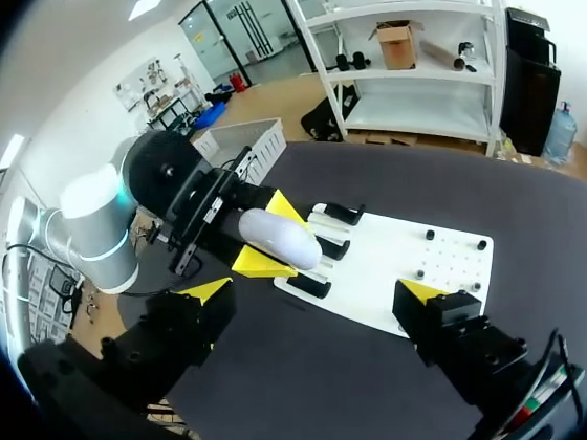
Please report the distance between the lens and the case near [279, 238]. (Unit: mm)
126
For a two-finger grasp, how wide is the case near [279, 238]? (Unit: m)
0.025
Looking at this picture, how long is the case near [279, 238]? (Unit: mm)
58
